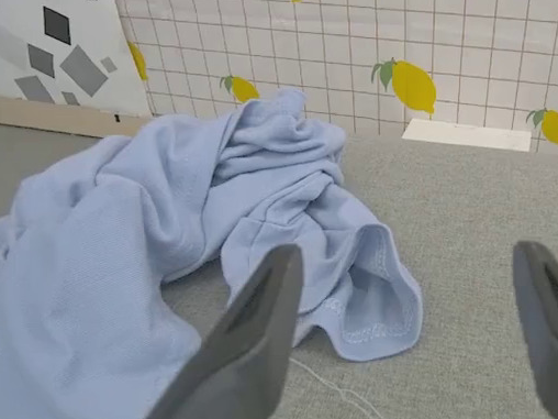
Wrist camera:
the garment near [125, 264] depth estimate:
25.0cm.
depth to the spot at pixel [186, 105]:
115.5cm.
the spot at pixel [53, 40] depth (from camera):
121.0cm.
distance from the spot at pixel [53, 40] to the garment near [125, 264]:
110.3cm.
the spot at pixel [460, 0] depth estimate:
80.8cm.
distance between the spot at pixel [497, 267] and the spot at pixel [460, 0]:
65.5cm.
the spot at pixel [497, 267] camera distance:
28.7cm.
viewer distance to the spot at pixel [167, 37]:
108.9cm.
